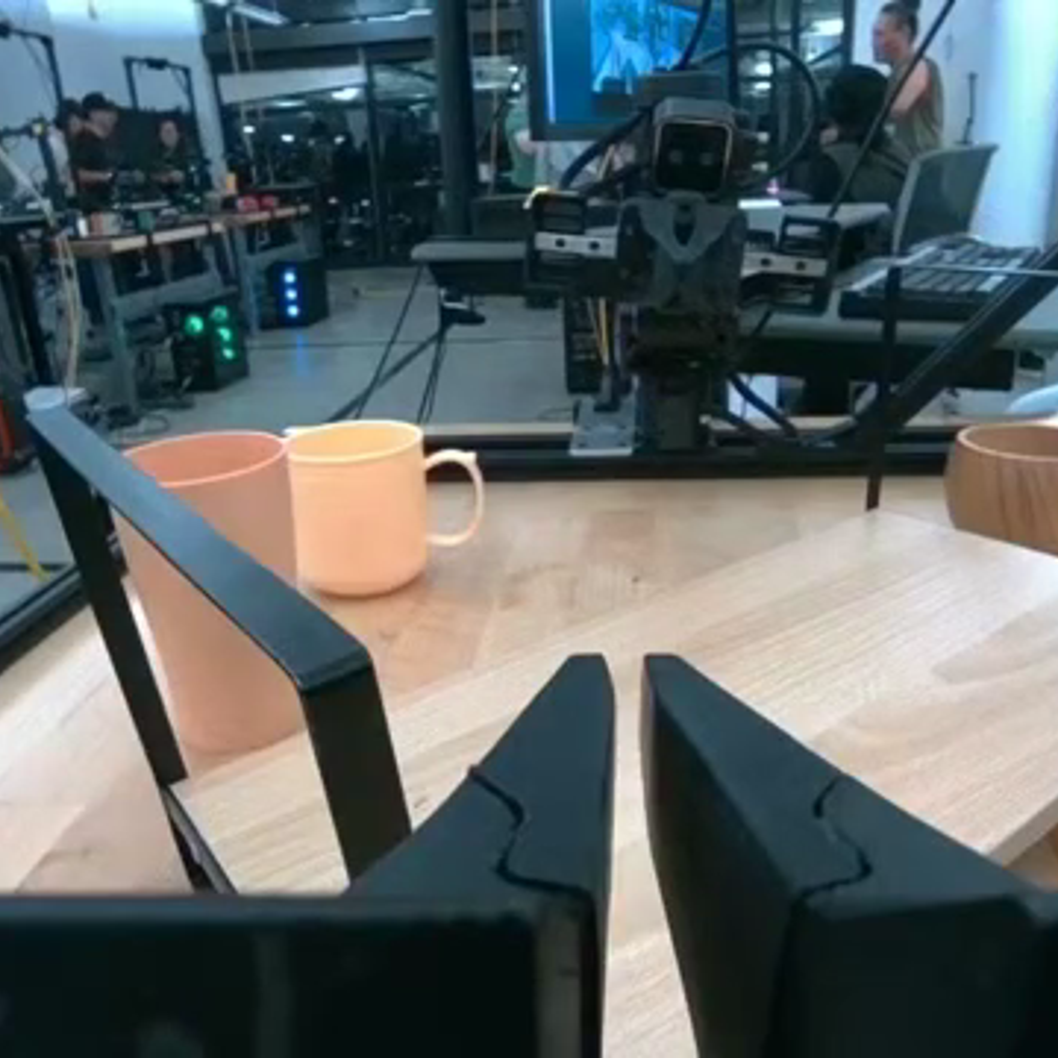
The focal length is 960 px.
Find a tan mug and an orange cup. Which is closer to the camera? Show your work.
Tan mug: pixel (360, 459), depth ≈ 53.9 cm
Orange cup: pixel (221, 489), depth ≈ 38.1 cm
Compare the depths: 38.1 < 53.9
Closer to the camera: orange cup
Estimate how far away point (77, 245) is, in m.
3.87
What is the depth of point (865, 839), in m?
0.06
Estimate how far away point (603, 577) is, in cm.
58.3
